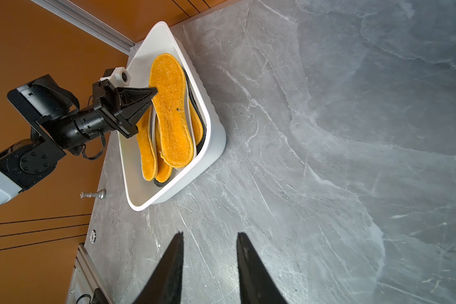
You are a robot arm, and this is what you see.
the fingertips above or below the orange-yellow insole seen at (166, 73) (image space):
below
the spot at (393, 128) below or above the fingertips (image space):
above
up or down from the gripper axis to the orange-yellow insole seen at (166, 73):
up
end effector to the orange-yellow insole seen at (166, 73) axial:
32.7 cm
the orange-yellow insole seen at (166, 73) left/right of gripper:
left
